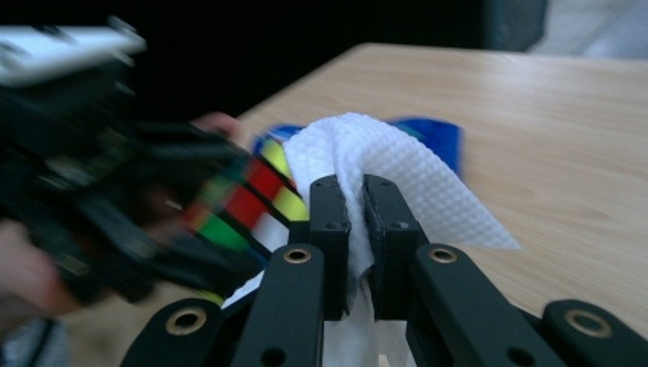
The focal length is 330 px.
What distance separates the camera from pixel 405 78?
482 millimetres

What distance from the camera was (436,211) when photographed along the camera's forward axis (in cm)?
12.5

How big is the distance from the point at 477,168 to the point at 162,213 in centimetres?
26.2

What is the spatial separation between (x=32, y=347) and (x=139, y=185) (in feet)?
0.78

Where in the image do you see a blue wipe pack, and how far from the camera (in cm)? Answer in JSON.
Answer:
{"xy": [431, 130], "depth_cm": 31.2}

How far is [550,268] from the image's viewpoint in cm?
21.6

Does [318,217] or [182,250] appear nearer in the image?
[318,217]

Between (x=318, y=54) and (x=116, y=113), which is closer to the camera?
(x=116, y=113)

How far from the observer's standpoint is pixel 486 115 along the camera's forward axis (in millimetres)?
361

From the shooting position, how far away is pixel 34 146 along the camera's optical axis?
135mm

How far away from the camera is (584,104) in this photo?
13.02 inches

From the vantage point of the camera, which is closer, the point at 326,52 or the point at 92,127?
the point at 92,127

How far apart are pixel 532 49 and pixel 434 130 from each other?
6.054 ft

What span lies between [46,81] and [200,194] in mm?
90

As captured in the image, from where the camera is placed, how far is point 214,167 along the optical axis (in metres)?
0.19

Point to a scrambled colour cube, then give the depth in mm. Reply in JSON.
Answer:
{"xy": [243, 202], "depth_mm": 147}

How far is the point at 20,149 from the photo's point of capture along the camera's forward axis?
144 millimetres

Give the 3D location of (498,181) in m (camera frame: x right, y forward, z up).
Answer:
(0.152, 0.285, 0.003)

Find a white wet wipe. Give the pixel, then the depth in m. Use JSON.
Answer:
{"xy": [382, 164], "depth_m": 0.115}

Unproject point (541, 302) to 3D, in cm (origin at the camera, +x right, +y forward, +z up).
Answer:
(13.5, 20.2, -7.2)
